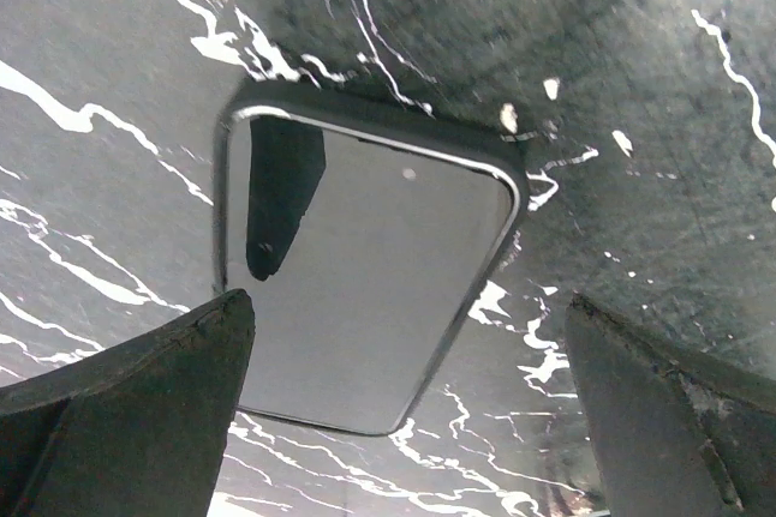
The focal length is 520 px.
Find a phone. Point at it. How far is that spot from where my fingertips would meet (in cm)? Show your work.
Where the fingertips would meet: pixel (407, 296), depth ≈ 14.9 cm
Phone: pixel (370, 199), depth ≈ 12.7 cm
Forward = object depth - fingertip depth = 12.7 - 14.9 = -2.2 cm
Right of the fingertips ≈ -0.9 cm
Down from the fingertips ≈ -2.6 cm
Total distance = sqrt(forward^2 + right^2 + down^2) = sqrt((-2.2)^2 + (-0.9)^2 + (-2.6)^2) = 3.5 cm
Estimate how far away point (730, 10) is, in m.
0.101
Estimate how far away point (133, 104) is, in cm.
12.5
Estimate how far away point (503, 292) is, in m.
0.166
